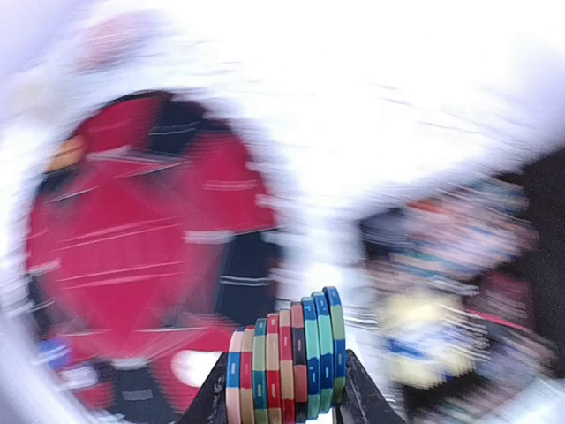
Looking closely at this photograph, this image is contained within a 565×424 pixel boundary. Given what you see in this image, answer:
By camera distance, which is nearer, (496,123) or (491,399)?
(491,399)

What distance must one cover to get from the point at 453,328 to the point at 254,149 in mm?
299

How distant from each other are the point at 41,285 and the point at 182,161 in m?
0.332

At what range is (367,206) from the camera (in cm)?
32.2

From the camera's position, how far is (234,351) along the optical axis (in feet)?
0.262

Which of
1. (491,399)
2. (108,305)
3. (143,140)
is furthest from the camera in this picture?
(143,140)

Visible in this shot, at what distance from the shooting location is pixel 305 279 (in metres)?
0.317

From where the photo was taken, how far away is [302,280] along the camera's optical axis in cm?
31.8

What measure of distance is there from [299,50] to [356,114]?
0.412 ft

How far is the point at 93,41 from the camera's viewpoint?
461 millimetres

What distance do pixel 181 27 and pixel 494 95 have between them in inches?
19.37

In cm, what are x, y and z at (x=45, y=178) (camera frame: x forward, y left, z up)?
(41.4, 42.0, 5.6)

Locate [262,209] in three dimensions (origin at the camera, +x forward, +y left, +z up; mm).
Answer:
(339, 24, 1)

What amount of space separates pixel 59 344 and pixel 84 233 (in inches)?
7.46

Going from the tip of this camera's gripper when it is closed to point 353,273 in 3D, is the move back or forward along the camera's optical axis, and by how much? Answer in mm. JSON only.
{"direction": "forward", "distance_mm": 218}

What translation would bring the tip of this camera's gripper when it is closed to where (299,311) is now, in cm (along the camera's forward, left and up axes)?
(-1.0, -0.3, 2.3)

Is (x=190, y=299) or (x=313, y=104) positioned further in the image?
(x=313, y=104)

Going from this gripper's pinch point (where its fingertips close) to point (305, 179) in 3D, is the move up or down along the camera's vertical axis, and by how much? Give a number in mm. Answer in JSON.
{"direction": "up", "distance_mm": 87}

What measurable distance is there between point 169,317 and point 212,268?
0.283ft

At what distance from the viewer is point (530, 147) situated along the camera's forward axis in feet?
0.985

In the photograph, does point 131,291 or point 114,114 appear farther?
point 114,114

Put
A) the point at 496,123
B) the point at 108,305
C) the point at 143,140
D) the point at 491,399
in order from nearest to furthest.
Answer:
1. the point at 491,399
2. the point at 496,123
3. the point at 108,305
4. the point at 143,140

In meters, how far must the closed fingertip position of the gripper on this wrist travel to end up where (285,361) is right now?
0.026

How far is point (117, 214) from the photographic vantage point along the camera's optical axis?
370 mm

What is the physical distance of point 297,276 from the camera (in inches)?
12.58

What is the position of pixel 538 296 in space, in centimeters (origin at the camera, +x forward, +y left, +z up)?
(24.9, -29.2, -9.8)

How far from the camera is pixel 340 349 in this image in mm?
74
